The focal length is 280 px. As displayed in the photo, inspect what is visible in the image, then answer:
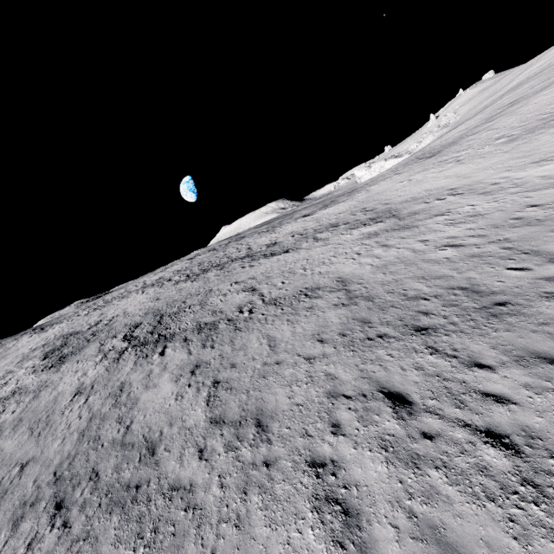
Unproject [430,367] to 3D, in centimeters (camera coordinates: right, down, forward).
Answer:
(465, 274, 839)

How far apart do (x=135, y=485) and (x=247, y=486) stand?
3.82 meters

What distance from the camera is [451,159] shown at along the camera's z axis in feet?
99.4

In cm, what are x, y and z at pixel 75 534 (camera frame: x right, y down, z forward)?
(-547, 701, 754)

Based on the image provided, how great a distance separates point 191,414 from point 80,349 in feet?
64.6

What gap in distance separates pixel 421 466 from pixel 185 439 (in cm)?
714

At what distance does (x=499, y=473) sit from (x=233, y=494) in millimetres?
5964

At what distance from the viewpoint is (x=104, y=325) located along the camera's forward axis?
30375mm

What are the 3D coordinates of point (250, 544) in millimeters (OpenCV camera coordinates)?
(-564, 5705, 5918)

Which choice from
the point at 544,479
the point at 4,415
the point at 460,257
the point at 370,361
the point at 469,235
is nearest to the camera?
the point at 544,479

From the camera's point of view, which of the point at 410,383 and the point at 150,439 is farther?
the point at 150,439

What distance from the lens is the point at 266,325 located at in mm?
14703

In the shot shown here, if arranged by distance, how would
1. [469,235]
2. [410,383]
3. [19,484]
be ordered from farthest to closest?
[469,235], [19,484], [410,383]

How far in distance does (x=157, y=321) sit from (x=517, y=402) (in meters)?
22.5

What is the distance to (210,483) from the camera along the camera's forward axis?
751 centimetres

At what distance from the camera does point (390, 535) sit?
5254 mm

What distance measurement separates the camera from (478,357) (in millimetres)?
8070

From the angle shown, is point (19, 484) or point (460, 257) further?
point (460, 257)

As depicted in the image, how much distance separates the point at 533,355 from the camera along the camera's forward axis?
751cm

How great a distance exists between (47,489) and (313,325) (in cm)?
1130

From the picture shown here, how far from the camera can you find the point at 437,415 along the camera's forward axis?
6.99 m

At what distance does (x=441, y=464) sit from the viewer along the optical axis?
6004mm

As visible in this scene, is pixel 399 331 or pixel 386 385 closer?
pixel 386 385
